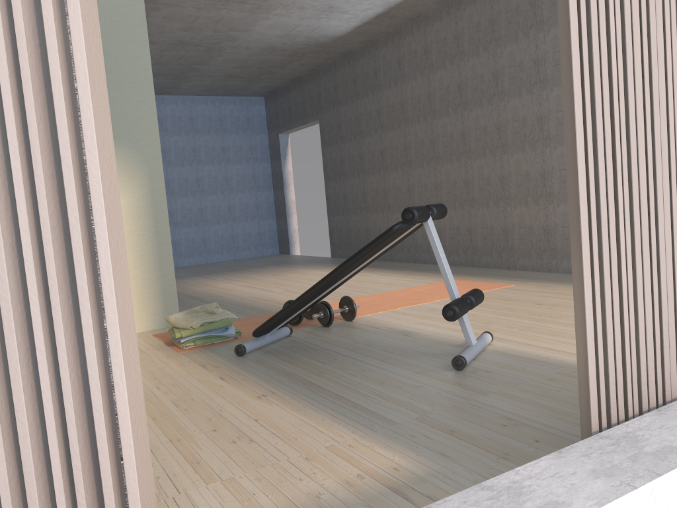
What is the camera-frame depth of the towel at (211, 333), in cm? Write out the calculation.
Edges: (175, 342), (234, 328)
Actual size across the line of sight ≈ 39.1 cm
Size in the image = sqrt((234 - 175)^2 + (342 - 328)^2) = 61 px
Focal length ≈ 590 px
Depth = focal length * actual size / size in the image = 590 * 39.1 / 61 = 378.2 cm
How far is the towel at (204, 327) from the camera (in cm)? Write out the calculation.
Edges: (168, 332), (232, 322)
Actual size across the line of sight ≈ 40.9 cm
Size in the image = sqrt((232 - 168)^2 + (332 - 322)^2) = 65 px
Depth = focal length * actual size / size in the image = 590 * 40.9 / 65 = 371.2 cm
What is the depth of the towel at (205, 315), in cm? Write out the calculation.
Edges: (165, 318), (236, 316)
Actual size across the line of sight ≈ 44.7 cm
Size in the image = sqrt((236 - 165)^2 + (318 - 316)^2) = 71 px
Depth = focal length * actual size / size in the image = 590 * 44.7 / 71 = 371.5 cm
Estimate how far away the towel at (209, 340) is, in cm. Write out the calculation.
Edges: (178, 346), (241, 333)
Actual size across the line of sight ≈ 41.5 cm
Size in the image = sqrt((241 - 178)^2 + (346 - 333)^2) = 64 px
Depth = focal length * actual size / size in the image = 590 * 41.5 / 64 = 382.6 cm
